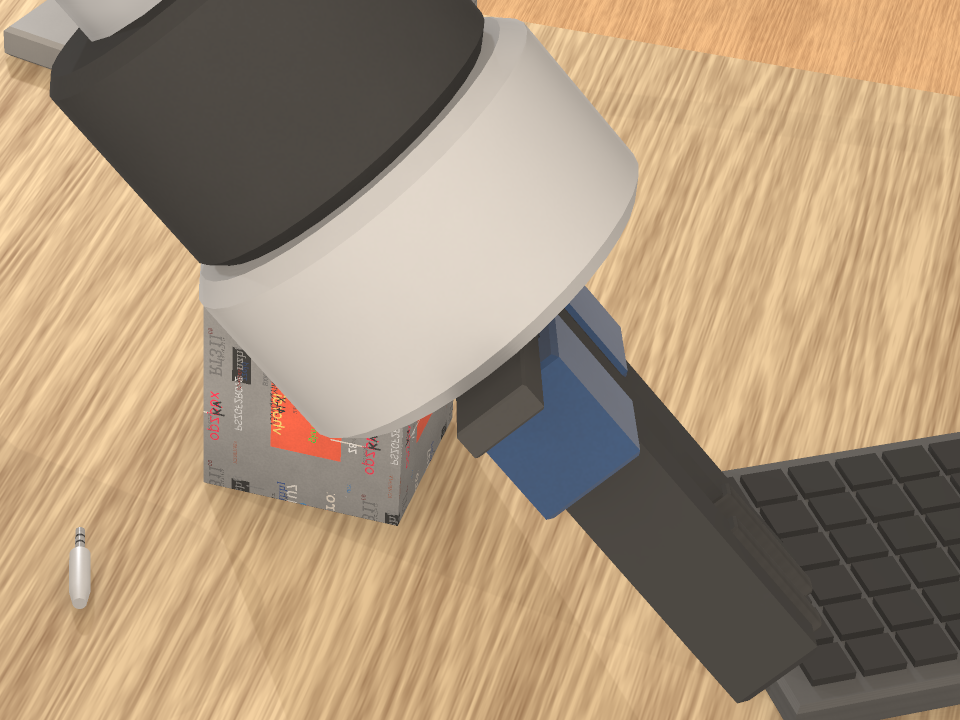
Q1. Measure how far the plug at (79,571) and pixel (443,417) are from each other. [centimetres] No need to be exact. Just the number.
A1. 16

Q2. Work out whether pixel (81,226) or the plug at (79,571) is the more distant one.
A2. pixel (81,226)

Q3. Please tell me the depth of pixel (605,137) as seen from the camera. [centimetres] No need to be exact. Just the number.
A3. 58

